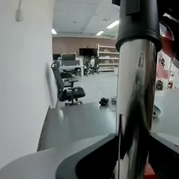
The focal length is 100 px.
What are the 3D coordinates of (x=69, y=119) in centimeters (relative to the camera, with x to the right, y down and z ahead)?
(-33.2, 48.1, 174.5)

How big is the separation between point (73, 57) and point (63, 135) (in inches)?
160.51

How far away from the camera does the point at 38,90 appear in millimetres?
1552

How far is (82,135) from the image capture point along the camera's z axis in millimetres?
1367

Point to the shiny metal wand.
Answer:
[136,112]

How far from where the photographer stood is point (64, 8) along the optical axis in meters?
3.323

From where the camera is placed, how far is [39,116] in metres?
1.433

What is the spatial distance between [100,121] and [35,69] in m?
1.212

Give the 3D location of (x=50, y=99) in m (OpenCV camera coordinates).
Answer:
(-0.806, 0.194, 2.251)

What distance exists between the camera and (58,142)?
4.218 ft

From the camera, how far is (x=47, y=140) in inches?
52.49

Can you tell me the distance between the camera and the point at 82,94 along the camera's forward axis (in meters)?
2.346

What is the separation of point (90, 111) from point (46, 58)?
55.60 inches

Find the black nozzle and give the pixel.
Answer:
(136, 10)

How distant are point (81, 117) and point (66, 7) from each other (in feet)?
12.046

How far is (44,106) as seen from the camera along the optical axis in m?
1.742
